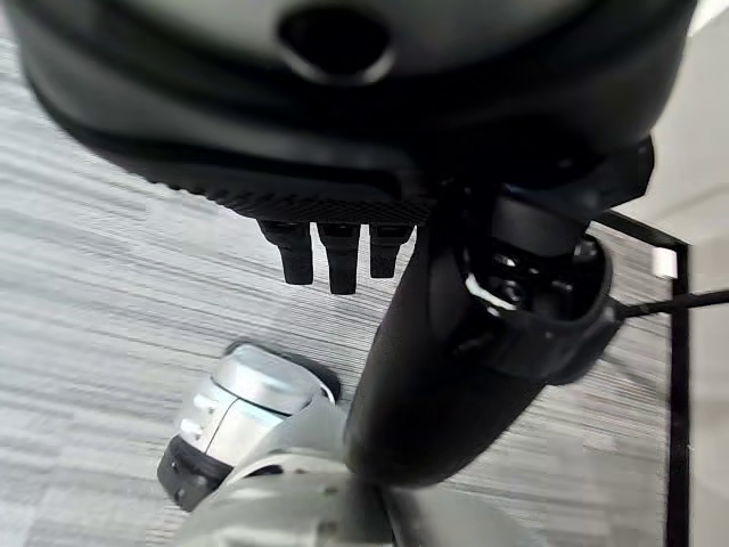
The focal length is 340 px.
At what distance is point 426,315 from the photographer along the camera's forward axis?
69mm

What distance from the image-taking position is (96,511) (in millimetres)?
448

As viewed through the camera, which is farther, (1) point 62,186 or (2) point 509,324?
(1) point 62,186

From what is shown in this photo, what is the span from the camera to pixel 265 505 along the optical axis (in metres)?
0.126

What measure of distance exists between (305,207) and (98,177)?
2.106 ft

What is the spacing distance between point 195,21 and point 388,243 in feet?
0.284

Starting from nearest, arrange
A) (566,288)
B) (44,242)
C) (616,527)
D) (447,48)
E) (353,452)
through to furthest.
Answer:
(447,48)
(566,288)
(353,452)
(44,242)
(616,527)

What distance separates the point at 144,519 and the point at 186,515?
53mm

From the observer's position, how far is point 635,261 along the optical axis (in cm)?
73.8

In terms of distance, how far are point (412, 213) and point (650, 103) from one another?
4.4 cm

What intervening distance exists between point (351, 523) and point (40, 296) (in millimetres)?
605

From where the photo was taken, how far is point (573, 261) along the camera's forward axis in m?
0.067

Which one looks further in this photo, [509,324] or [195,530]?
[195,530]

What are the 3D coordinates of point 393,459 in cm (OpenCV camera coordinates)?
(0.3, 4.5, 9.1)

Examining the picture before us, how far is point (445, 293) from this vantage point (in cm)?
6.4

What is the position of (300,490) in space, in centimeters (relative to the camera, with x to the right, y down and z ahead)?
(-3.1, 7.8, 13.3)

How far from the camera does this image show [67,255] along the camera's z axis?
0.504 metres

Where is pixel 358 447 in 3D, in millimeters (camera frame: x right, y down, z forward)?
(-7, 47, 102)

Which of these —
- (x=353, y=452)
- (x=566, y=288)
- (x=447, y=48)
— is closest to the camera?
(x=447, y=48)

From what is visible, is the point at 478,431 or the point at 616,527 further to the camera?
the point at 616,527

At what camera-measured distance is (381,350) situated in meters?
0.088

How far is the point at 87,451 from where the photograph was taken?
18.14 inches
